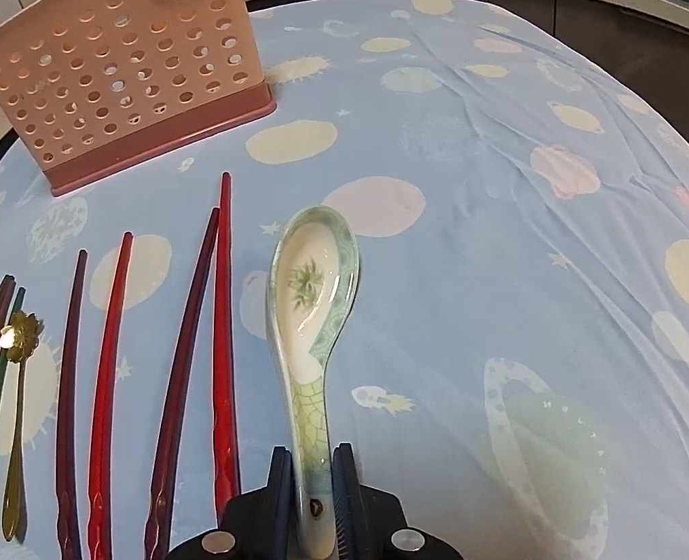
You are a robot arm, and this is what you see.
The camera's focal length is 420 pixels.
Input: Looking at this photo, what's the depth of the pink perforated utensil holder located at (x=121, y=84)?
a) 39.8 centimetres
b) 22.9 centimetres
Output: b
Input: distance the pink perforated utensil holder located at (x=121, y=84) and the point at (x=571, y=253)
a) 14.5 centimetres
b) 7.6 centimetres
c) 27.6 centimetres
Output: c
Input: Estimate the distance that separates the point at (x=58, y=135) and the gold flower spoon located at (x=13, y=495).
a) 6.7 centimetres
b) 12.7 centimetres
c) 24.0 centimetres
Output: c
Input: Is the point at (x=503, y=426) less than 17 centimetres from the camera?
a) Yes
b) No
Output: a
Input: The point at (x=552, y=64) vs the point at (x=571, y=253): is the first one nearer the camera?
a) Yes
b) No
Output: b
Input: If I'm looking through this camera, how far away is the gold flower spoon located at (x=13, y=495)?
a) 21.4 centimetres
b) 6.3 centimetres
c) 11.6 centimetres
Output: c
